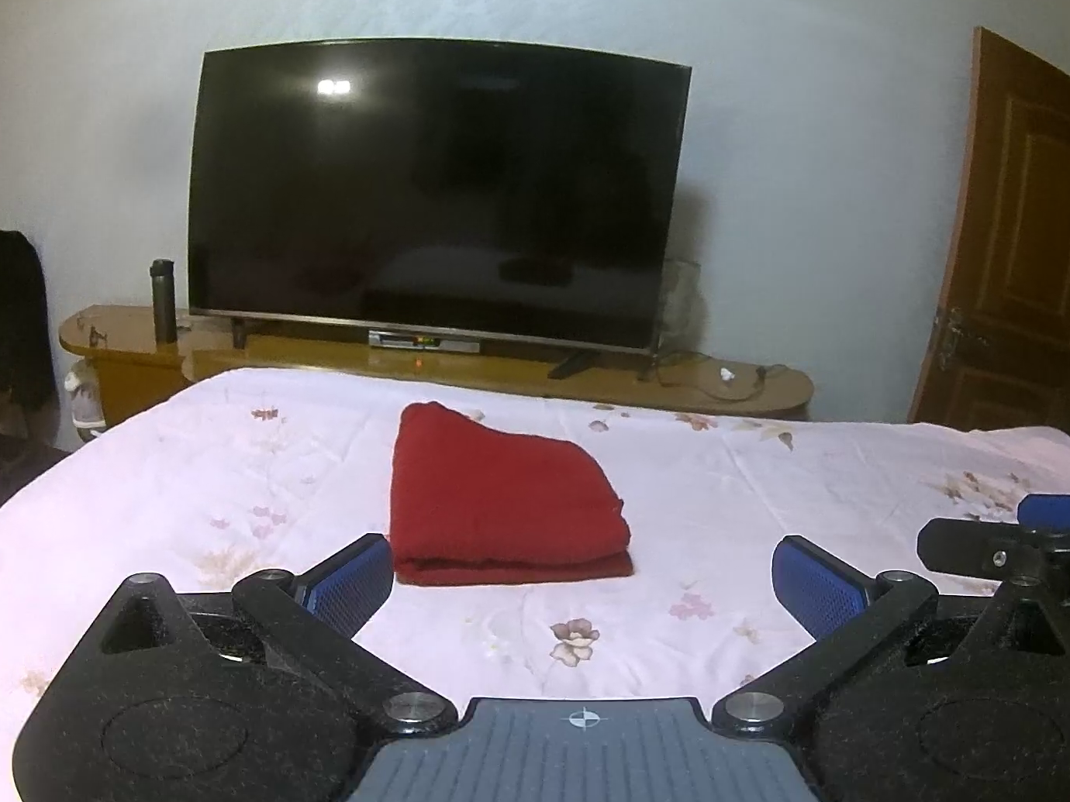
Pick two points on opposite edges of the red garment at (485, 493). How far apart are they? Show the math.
Actual span ≈ 20.8 cm
Edges: (391, 493), (614, 493)
Span in the image = 614 - 391 = 223 px
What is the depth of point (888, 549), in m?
0.600
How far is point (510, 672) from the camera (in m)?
0.367
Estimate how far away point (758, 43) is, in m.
1.333
